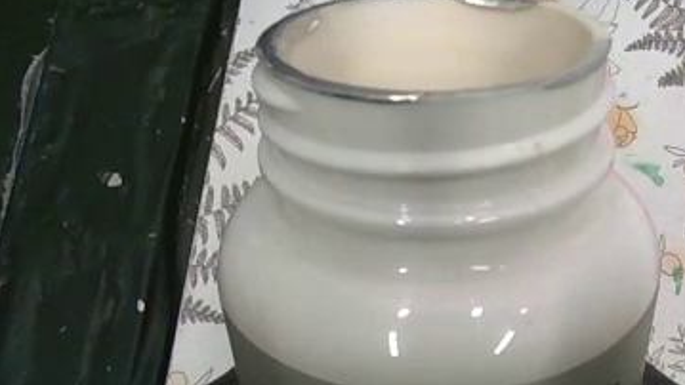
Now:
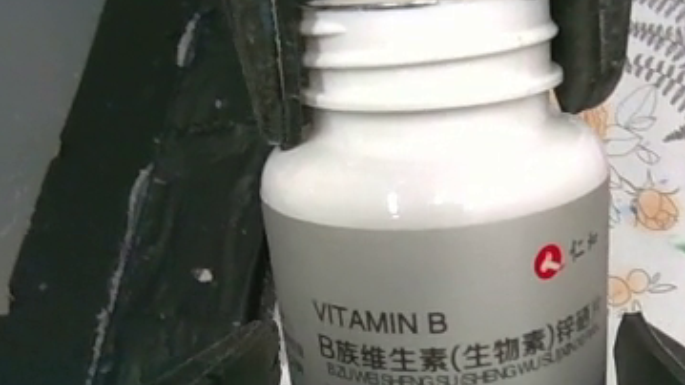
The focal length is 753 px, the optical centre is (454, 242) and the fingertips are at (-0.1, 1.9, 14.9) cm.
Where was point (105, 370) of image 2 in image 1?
[0, 284]
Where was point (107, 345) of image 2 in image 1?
[1, 256]
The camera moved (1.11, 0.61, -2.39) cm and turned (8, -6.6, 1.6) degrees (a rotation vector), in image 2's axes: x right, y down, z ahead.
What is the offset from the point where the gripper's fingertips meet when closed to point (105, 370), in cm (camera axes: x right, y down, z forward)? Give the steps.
In image 1: (0, 284)
Lens distortion: small
Corrected for the turn = (0, 284) rotated by (-8, 6.6, -1.6) degrees = (107, 396)
Shift in y = 396 - 370 = 26 px
Pixels from centre = 396 - 242 = 154 px
Depth = (focal length * move down - pixels from centre * move ahead) / shift = (753 * 0.61 - 154 * (-2.39)) / 26 = (459.33 - (-368.06)) / 26 = 827.39 / 26 = 31.8 cm
Right of the camera: about -14.9 cm
Down from the camera: about 5.5 cm
Offset = (right, down, depth) - fingertips = (-14.9, 5.5, 31.8) - (-0.1, 1.9, 14.9) = (-14.8, 3.6, 16.9) cm
Between the fingers? no
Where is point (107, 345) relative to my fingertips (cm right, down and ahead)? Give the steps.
In image 1: (1, 256)
Lens distortion: small
Corrected for the turn = (1, 256) rotated by (-8, 6.6, -1.6) degrees = (109, 369)
Shift in y = 369 - 345 = 24 px
Pixels from centre = 369 - 242 = 127 px
Depth = (focal length * move down - pixels from centre * move ahead) / shift = (753 * 0.61 - 127 * (-2.39)) / 24 = (459.33 - (-303.53)) / 24 = 762.86 / 24 = 31.8 cm
Right of the camera: about -14.8 cm
Down from the camera: about 4.4 cm
Offset = (right, down, depth) - fingertips = (-14.8, 4.4, 31.8) - (-0.1, 1.9, 14.9) = (-14.7, 2.5, 16.9) cm
Between the fingers? no
